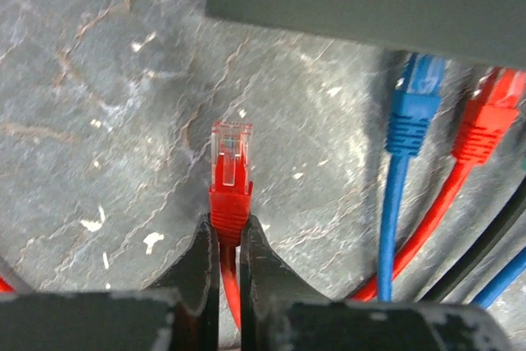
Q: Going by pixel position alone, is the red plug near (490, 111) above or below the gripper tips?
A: above
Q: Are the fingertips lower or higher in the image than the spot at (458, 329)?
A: higher
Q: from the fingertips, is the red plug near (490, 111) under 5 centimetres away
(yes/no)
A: no
